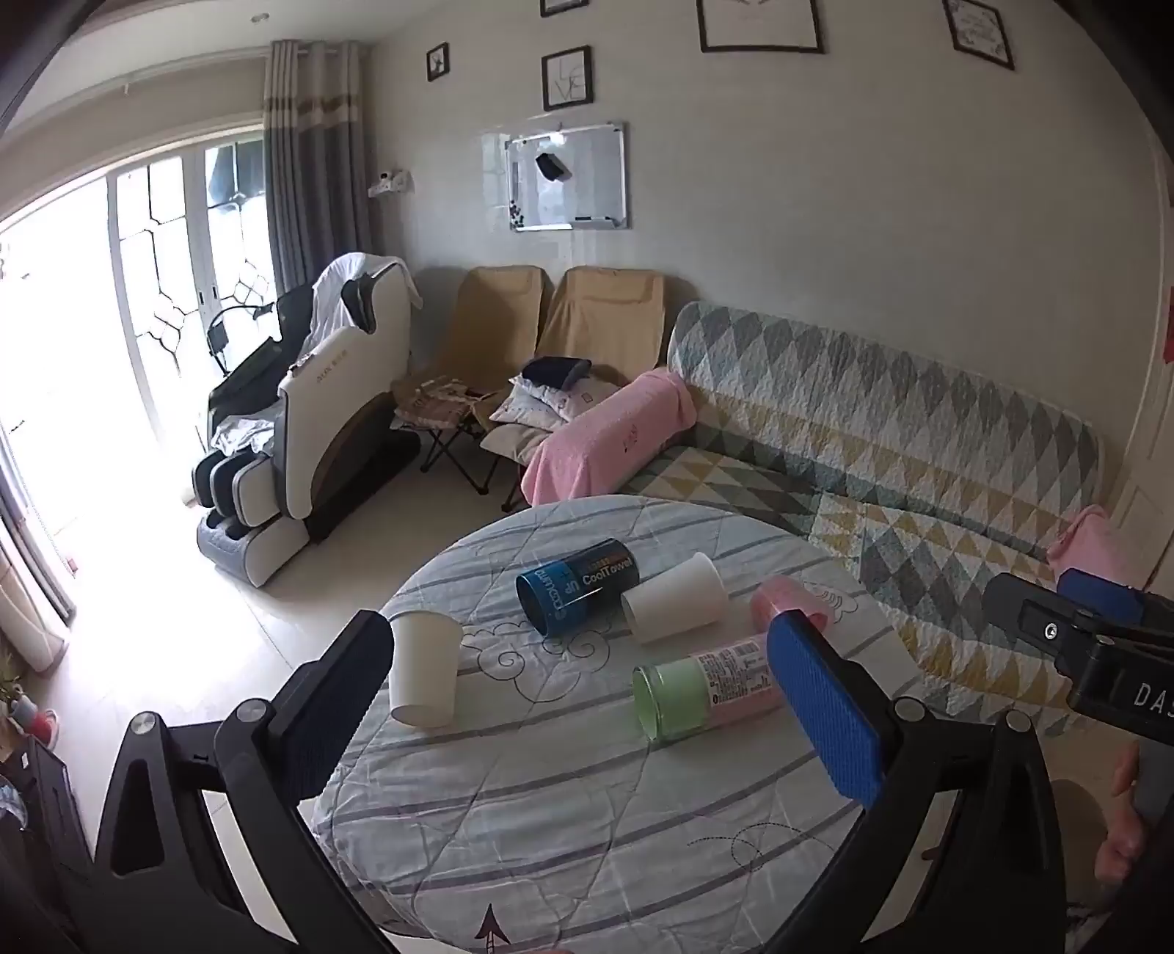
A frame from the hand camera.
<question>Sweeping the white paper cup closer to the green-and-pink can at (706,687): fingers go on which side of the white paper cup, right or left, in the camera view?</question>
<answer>left</answer>
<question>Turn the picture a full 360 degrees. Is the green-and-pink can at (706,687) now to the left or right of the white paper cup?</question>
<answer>right</answer>
